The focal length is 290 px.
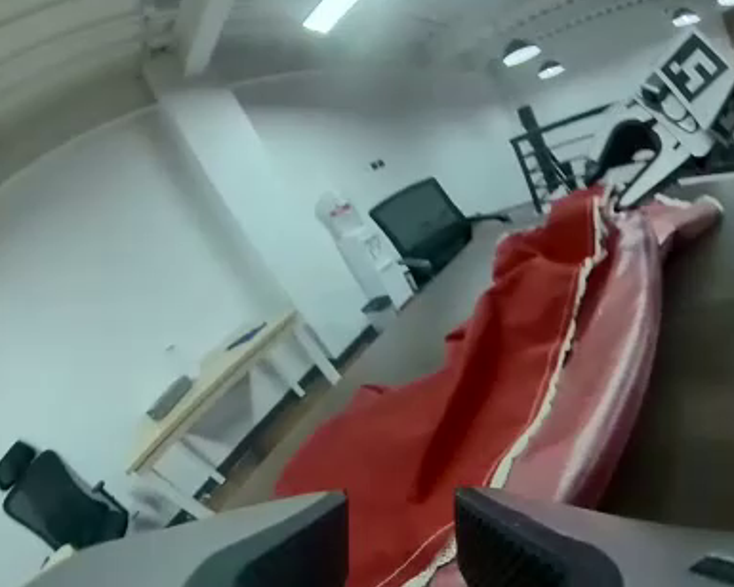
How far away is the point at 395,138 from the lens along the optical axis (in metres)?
3.392

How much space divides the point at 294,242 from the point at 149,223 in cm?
105.4

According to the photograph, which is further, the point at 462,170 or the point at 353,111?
the point at 462,170

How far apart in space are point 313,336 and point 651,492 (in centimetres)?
225.4

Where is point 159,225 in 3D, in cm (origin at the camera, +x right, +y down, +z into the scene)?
(-146.1, -51.2, 185.9)

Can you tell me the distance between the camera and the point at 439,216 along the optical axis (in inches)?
64.87

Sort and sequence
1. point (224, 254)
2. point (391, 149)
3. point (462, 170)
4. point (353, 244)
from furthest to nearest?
point (462, 170) → point (391, 149) → point (353, 244) → point (224, 254)

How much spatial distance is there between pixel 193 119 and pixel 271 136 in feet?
2.409

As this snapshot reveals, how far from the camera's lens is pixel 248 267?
222.4cm

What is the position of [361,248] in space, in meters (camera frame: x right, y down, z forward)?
(-0.054, -0.399, 2.581)

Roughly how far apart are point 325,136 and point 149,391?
2.675 metres

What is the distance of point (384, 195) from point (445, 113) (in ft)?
7.265

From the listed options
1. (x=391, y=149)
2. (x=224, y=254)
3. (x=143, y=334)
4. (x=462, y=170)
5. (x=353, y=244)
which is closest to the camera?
(x=143, y=334)

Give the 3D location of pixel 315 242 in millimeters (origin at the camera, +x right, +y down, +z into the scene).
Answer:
(-457, -451, 2587)

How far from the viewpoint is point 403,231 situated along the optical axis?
161.2cm

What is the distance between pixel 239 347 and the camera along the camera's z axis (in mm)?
1410

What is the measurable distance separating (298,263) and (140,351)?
127.6cm

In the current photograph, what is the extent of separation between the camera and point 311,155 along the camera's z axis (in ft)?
8.833

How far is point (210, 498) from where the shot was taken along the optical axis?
64.94 inches

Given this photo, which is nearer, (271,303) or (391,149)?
(271,303)

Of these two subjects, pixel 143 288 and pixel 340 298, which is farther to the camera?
pixel 340 298

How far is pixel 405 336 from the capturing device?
0.515m

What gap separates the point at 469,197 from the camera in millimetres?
4206
